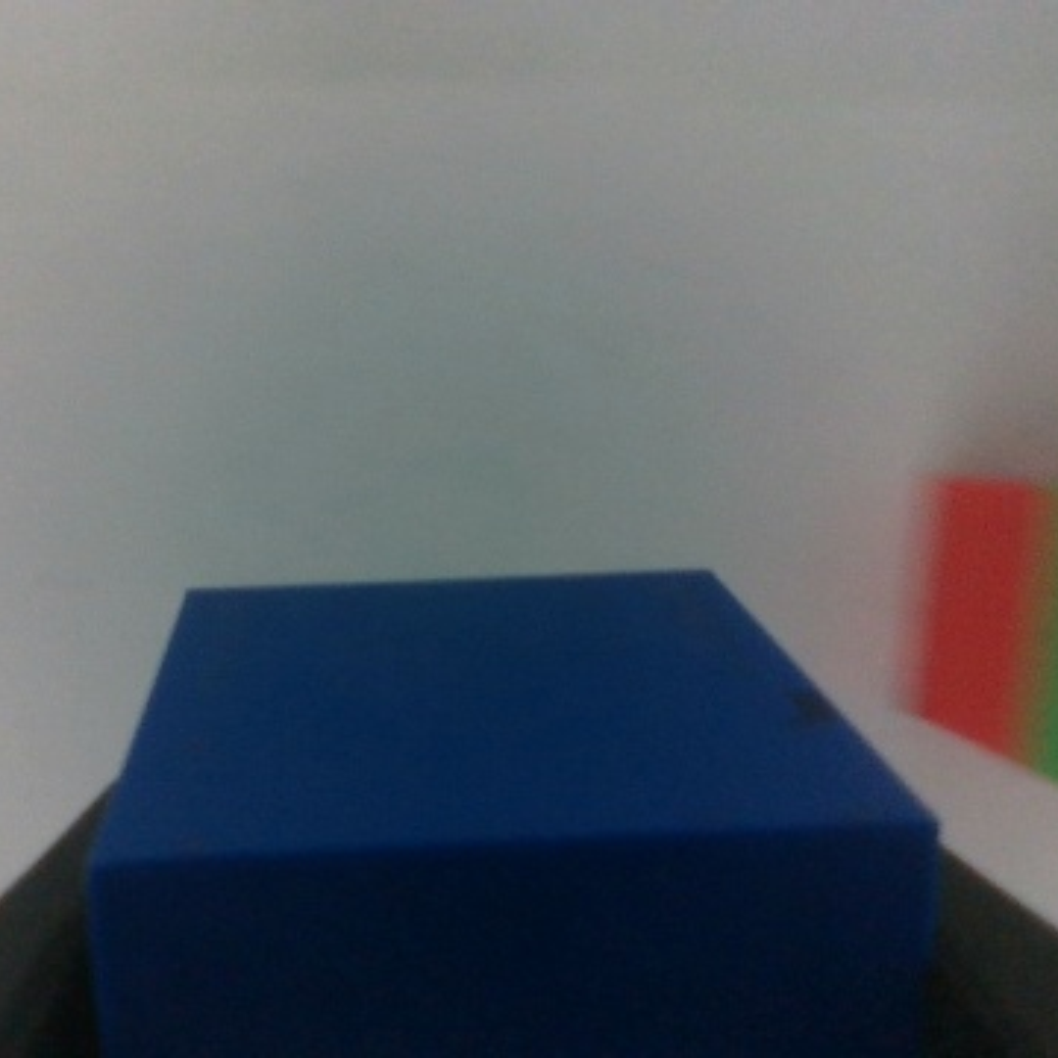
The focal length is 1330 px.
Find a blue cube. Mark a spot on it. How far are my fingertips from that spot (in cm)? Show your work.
Where the fingertips would meet: at (481, 876), depth ~ 11.9 cm
Blue cube: at (506, 824), depth ~ 11.1 cm
Ahead = object depth - fingertip depth = 11.1 - 11.9 = -0.8 cm
Right of the fingertips ~ 0.2 cm
Down from the fingertips ~ -0.7 cm
Distance = sqrt(ahead**2 + right**2 + down**2) = sqrt((-0.8)**2 + 0.2**2 + (-0.7)**2) = 1.1 cm
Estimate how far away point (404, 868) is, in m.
0.10
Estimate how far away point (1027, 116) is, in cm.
26.8
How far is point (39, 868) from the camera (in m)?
0.10
